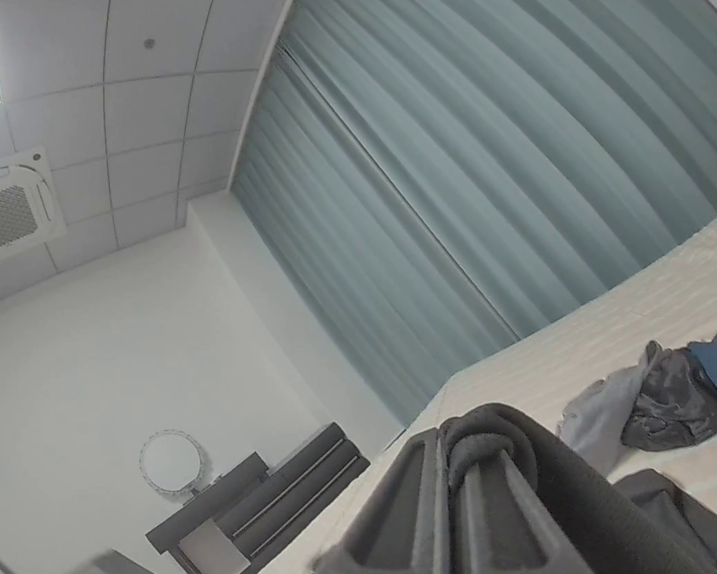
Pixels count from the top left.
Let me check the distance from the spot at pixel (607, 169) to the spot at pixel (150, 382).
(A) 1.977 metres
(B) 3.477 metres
B

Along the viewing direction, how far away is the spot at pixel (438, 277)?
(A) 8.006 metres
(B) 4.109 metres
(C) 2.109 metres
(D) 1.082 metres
C

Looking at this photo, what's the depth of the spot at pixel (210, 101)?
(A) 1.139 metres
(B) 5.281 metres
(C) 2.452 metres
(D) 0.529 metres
C

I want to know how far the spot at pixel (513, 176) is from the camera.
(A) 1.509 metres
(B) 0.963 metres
A

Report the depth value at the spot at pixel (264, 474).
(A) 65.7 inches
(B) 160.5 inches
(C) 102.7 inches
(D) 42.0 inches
C

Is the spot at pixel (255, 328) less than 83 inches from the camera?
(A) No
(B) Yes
A

